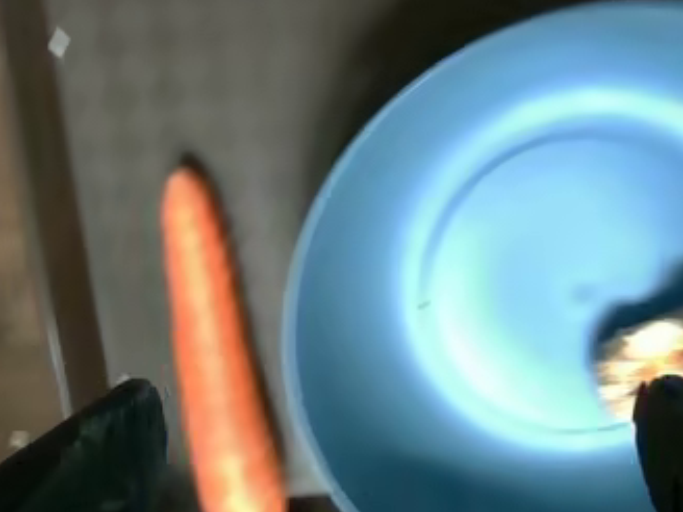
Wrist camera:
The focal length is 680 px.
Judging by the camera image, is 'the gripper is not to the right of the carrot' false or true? false
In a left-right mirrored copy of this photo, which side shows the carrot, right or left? right
